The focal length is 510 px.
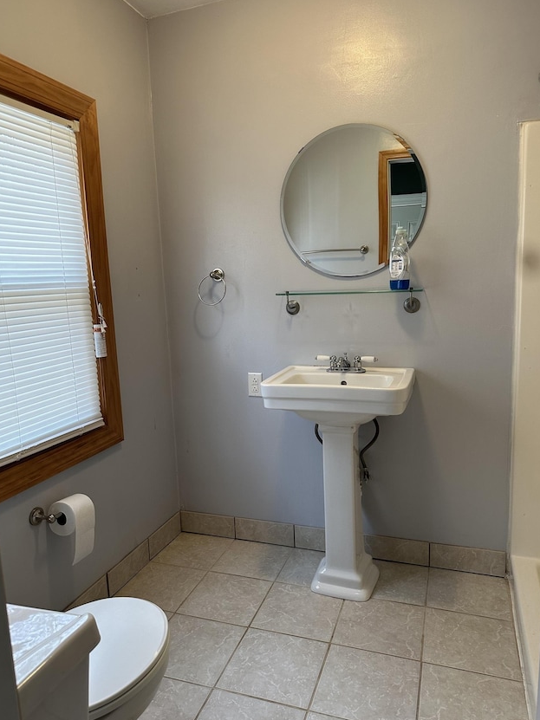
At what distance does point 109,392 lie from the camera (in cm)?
214

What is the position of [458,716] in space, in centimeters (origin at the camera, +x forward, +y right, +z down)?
(154, 56, 107)

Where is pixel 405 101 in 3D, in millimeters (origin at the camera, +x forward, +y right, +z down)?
(2092, 552, -1053)

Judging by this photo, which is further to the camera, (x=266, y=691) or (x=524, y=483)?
(x=524, y=483)

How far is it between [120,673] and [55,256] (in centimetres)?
137

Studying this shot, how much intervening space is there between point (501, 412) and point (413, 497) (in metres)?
0.54

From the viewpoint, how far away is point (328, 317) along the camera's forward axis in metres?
2.33

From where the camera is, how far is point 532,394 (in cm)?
207

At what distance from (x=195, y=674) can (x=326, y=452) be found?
92 cm

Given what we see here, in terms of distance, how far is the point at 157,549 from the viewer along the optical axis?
8.31ft

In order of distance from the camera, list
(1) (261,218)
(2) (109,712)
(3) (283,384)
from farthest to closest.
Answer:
(1) (261,218) → (3) (283,384) → (2) (109,712)

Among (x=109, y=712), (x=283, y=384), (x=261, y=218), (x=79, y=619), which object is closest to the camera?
(x=79, y=619)

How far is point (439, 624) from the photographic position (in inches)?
76.8

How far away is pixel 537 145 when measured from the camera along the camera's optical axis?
195cm

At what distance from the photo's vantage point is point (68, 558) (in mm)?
1934

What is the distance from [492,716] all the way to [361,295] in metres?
1.56

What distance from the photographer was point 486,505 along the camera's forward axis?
2.22 m

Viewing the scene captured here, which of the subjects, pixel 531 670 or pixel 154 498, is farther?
pixel 154 498

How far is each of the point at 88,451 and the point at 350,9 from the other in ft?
6.83

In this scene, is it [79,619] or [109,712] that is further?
[109,712]

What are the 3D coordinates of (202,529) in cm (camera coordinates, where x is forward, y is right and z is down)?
(272, -36, 90)

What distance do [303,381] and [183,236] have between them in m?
0.94

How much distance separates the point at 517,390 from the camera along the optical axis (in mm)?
2094
